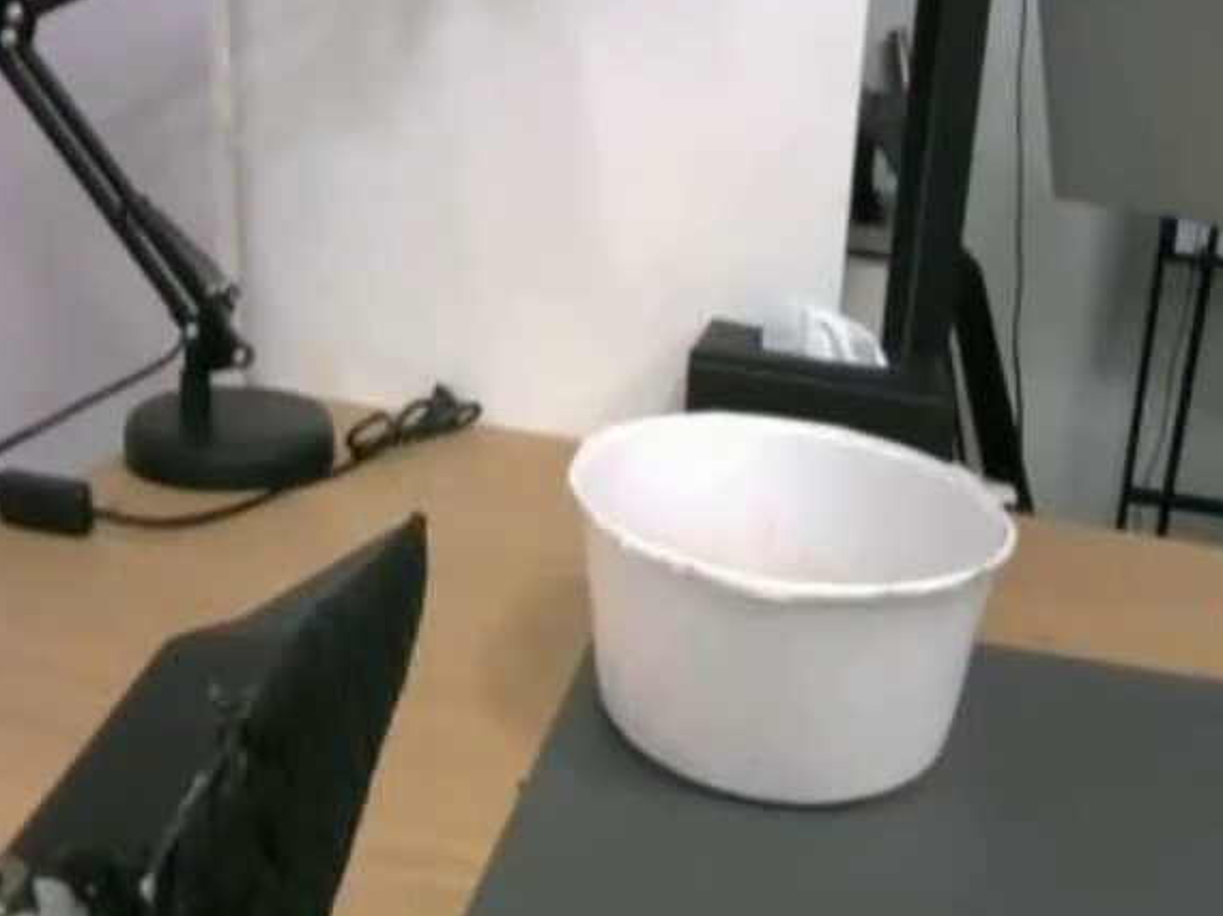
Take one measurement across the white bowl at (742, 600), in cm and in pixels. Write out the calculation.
Real size ≈ 18.0 cm
Edges: (588, 562), (967, 657)
Apparent size = √((967 - 588)² + (657 - 562)²) = 391 px
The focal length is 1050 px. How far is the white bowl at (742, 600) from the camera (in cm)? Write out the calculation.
Depth = focal length × real size / apparent size = 1050 × 18.0 / 391 = 48.3 cm
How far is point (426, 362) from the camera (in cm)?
92.9
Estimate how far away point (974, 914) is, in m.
0.441
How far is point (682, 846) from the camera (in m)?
0.459
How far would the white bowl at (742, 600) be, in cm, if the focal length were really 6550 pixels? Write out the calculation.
Depth = focal length × real size / apparent size = 6550 × 18.0 / 391 = 301.5 cm
